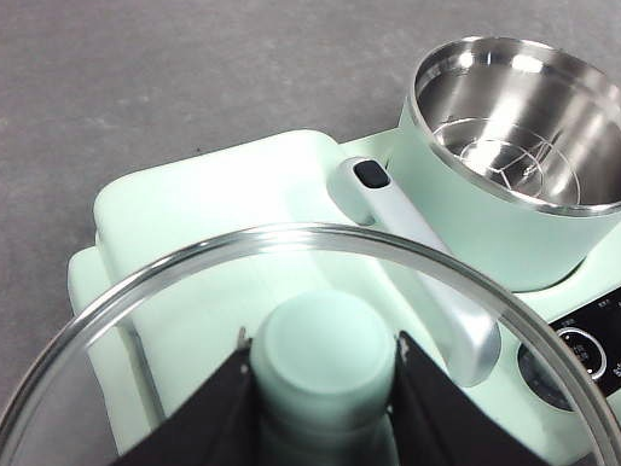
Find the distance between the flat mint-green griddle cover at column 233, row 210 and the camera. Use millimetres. Around 330 mm.
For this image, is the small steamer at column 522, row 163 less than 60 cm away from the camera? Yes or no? Yes
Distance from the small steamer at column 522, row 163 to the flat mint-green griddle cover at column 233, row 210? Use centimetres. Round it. Around 22 cm.
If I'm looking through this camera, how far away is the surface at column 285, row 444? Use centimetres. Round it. Its depth is about 10 cm.
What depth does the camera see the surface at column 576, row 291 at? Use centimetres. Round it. It's 36 cm away.
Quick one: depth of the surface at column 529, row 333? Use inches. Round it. Close to 7 in.
